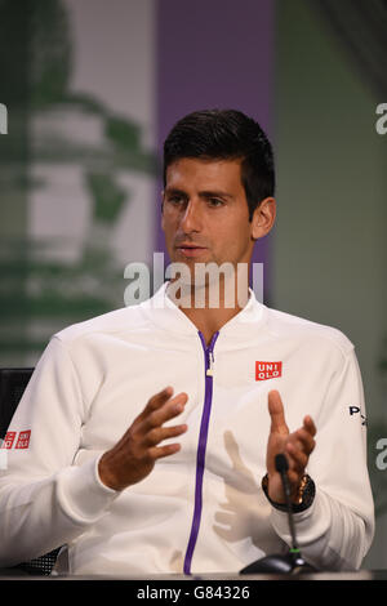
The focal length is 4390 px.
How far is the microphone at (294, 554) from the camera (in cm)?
598.3
